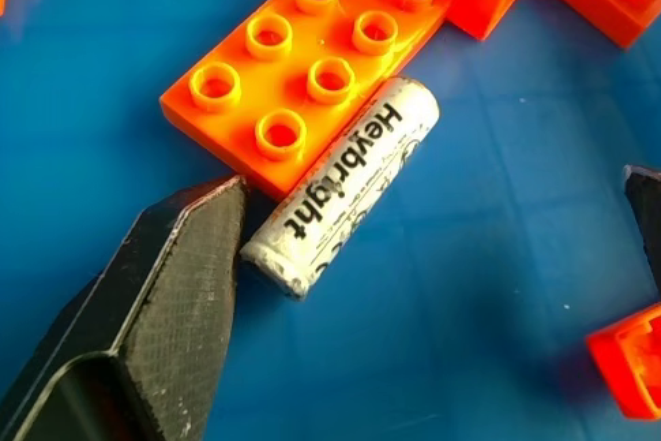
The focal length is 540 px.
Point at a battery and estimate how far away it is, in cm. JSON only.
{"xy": [304, 234], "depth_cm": 9.1}
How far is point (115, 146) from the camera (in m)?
0.104
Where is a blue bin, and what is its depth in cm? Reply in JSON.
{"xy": [431, 365], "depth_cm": 10.1}
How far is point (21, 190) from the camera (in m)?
0.097
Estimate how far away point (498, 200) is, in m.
0.119
